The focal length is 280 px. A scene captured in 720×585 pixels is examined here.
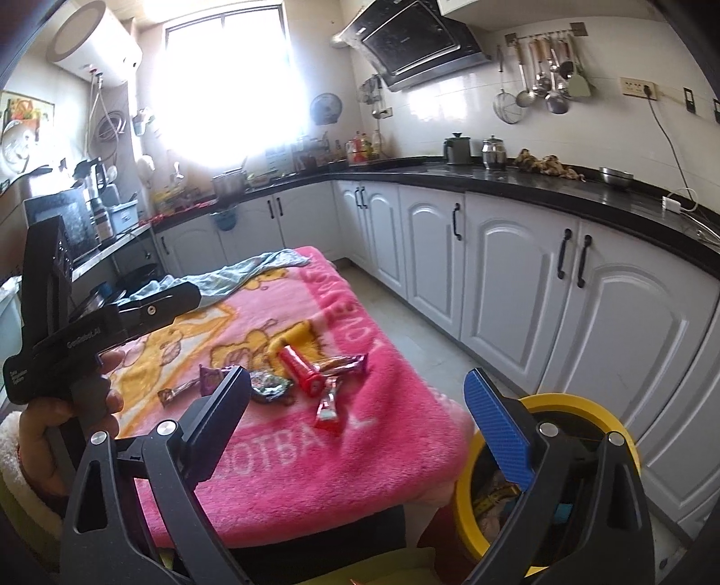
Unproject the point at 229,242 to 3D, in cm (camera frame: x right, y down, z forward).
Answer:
(-85.2, -35.1, 166.8)

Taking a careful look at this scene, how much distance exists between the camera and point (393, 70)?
1.356m

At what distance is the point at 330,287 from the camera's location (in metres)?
0.601

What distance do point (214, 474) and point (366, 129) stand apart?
2.579 metres

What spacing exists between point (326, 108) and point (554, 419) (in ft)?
8.405

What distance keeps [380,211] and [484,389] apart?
1.344 metres

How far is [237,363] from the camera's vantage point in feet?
1.384

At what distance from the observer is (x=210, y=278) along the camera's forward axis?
2.371ft

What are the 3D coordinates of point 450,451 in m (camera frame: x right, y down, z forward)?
(0.097, 0.164, 0.246)

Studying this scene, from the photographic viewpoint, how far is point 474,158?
1276 millimetres

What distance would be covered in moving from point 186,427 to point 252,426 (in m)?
0.281

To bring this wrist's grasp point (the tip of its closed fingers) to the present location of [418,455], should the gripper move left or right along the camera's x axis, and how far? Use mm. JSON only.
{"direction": "right", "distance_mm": 62}

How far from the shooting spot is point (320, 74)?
187.6cm

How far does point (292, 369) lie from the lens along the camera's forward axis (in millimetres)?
361

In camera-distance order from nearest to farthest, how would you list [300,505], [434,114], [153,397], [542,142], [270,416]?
1. [300,505]
2. [270,416]
3. [153,397]
4. [542,142]
5. [434,114]

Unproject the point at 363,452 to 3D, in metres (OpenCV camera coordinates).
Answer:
(0.006, 0.165, 0.257)

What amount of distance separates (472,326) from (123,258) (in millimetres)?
2109

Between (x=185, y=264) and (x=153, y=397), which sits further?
(x=185, y=264)

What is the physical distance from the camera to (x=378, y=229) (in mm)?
1448

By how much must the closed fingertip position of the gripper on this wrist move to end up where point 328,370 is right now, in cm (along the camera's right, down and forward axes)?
(-4.2, 6.6, 24.3)

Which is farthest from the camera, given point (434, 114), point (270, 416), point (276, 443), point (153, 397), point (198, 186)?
point (198, 186)

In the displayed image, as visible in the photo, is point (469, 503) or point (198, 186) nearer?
point (469, 503)

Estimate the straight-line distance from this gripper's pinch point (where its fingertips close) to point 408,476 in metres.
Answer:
0.180

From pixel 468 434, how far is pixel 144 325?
32.4 cm

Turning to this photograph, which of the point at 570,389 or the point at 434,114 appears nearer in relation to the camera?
the point at 570,389

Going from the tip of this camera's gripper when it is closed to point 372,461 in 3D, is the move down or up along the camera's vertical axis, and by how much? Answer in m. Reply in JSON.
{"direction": "down", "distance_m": 0.135}

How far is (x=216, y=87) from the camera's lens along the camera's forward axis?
1582 millimetres
